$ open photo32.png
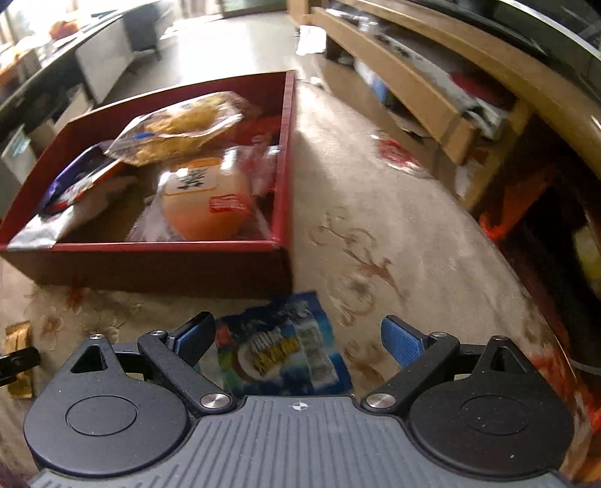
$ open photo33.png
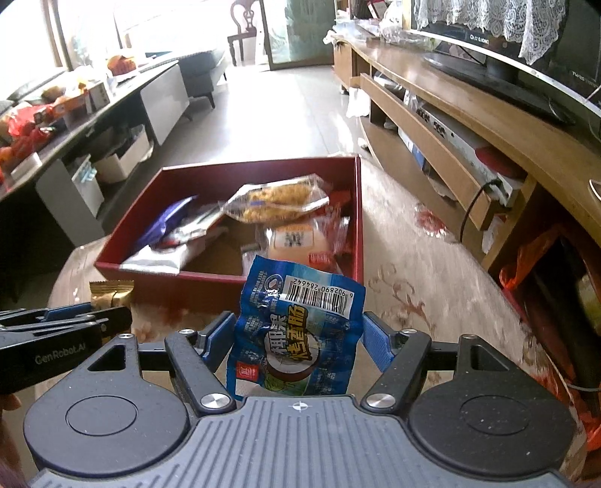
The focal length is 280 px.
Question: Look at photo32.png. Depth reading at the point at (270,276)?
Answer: Approximately 14.4 centimetres

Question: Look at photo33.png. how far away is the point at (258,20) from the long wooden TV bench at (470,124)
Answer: Approximately 341.2 centimetres

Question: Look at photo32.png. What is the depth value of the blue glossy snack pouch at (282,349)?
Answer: Approximately 15.0 centimetres

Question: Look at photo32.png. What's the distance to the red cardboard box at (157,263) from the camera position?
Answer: Approximately 13.4 centimetres

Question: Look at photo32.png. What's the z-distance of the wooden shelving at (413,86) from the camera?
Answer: Approximately 29.0 centimetres

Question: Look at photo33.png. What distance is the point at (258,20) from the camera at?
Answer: Approximately 241.5 centimetres

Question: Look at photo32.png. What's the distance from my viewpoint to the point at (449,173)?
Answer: Approximately 43.7 centimetres

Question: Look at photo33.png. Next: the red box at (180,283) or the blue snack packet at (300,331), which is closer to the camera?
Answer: The blue snack packet

